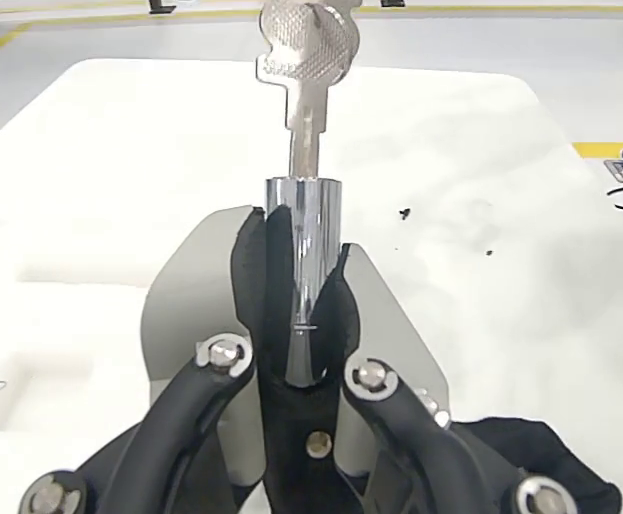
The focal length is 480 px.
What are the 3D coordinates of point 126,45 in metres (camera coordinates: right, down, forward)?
(-0.968, -1.107, 2.450)

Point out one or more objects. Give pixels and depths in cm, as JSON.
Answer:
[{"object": "chrome lock", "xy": [305, 298], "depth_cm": 11.0}, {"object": "key", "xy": [308, 39], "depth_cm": 11.8}]

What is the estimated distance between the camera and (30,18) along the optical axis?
288.1 centimetres

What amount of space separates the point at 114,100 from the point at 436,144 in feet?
1.19

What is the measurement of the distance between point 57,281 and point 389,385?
273 millimetres

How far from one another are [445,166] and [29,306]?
1.183ft

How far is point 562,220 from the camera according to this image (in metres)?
0.40

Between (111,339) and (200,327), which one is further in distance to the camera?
(111,339)

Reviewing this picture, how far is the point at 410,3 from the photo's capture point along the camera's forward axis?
9.167ft

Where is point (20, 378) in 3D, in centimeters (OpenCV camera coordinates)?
(-15.6, 6.5, 24.9)

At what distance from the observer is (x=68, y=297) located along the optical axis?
27.6 cm

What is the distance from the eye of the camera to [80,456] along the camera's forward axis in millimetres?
206

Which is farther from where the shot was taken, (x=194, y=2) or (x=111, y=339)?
(x=194, y=2)

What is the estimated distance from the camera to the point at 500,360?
0.952 ft

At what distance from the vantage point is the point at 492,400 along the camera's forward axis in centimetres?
27.0

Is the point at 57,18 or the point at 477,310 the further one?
the point at 57,18

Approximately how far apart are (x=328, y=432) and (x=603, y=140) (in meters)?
1.90

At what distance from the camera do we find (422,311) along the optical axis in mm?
319
